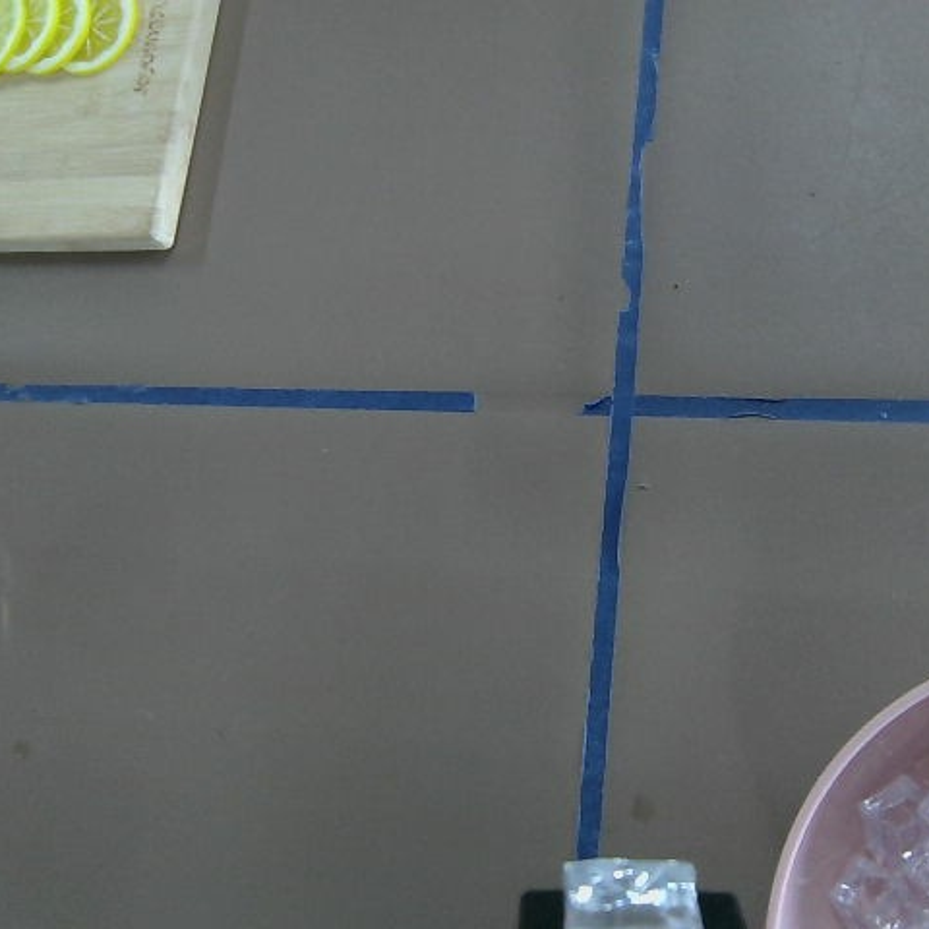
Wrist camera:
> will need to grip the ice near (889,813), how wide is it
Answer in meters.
The ice near (889,813) measures 0.019 m across.
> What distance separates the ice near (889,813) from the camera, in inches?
The range from the camera to the ice near (889,813) is 12.7 in.
